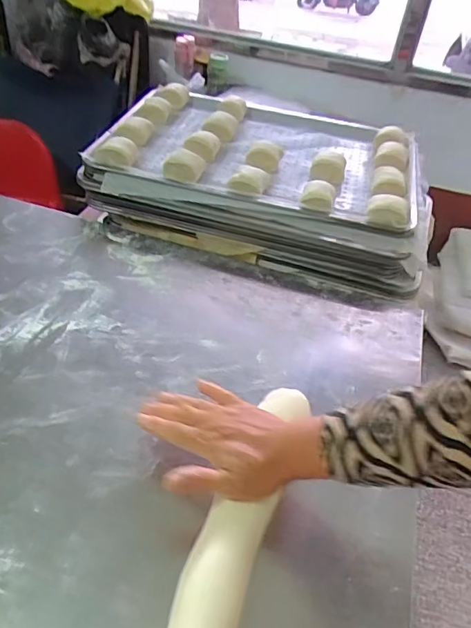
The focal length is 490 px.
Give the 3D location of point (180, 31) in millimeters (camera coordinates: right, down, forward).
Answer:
(-225, -1159, 2013)

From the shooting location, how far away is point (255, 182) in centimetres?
83.5

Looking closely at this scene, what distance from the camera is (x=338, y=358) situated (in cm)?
68.0

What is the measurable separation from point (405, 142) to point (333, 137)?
0.151 metres

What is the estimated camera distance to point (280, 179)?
2.988 feet

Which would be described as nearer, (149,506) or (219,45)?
(149,506)

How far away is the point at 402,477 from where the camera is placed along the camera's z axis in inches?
15.60

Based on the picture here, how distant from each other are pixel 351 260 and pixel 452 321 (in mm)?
1121

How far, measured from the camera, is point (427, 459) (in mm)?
372

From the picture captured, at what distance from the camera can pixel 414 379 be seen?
2.159 feet

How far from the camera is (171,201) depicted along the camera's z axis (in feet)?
2.718

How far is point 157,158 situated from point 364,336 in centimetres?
51.3

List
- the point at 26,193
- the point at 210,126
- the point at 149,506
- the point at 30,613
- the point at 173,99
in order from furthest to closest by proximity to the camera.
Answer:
1. the point at 26,193
2. the point at 173,99
3. the point at 210,126
4. the point at 149,506
5. the point at 30,613

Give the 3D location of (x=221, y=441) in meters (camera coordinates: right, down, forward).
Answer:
(-0.014, 0.122, 0.469)

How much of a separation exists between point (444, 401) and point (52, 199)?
5.584 feet

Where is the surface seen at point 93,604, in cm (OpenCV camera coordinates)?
(-12.2, 25.0, 42.2)

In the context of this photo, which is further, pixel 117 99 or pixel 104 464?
pixel 117 99

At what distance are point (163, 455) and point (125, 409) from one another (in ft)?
0.250

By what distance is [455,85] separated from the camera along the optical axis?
1.802m

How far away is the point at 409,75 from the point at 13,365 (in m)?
1.769

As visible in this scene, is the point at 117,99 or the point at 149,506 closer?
the point at 149,506

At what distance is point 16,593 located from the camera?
1.398ft

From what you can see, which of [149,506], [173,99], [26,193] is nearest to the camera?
[149,506]
